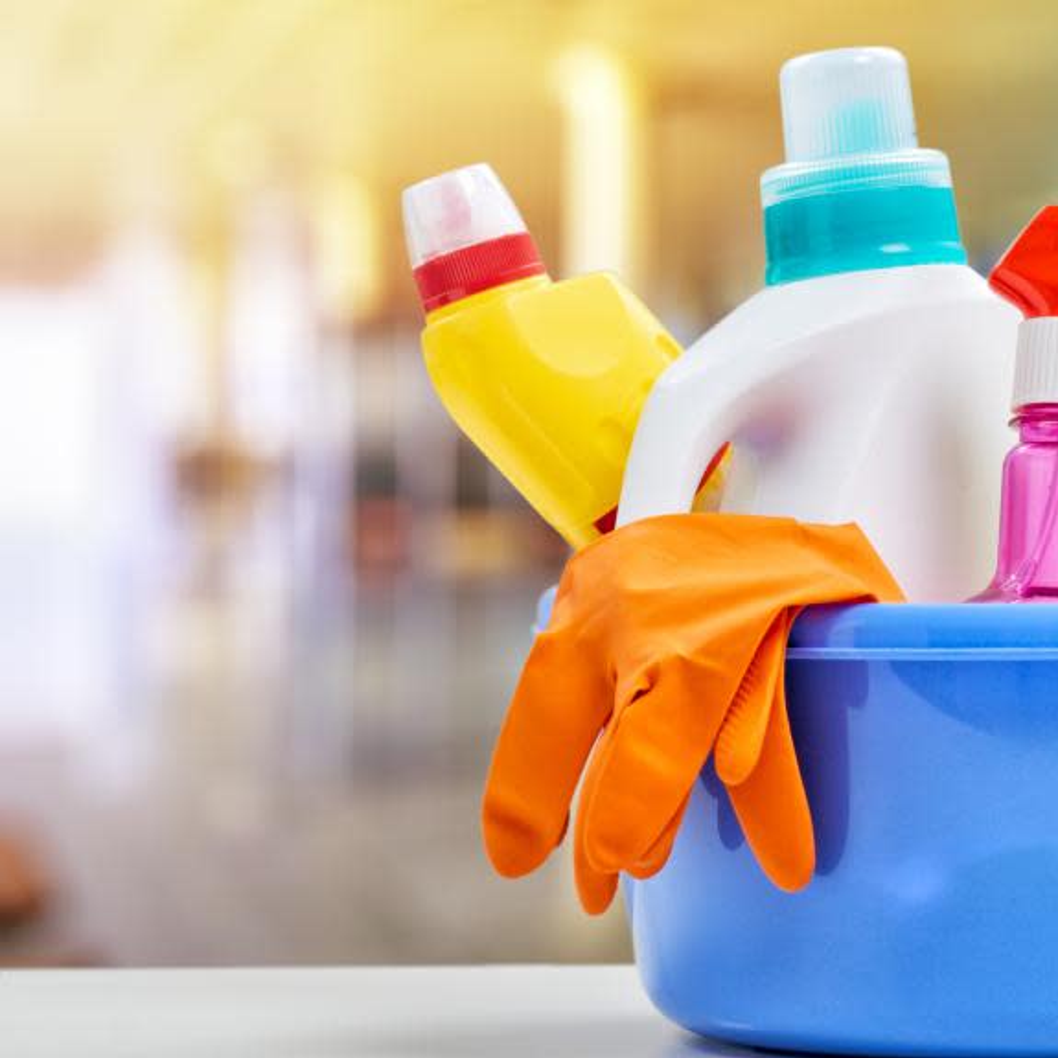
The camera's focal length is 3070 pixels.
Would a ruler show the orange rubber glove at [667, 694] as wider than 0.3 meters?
Nope

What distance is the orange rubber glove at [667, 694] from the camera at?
102.0 centimeters

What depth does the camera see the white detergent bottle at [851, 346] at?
113.8 centimeters

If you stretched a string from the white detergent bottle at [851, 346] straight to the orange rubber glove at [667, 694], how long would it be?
18.1 centimeters

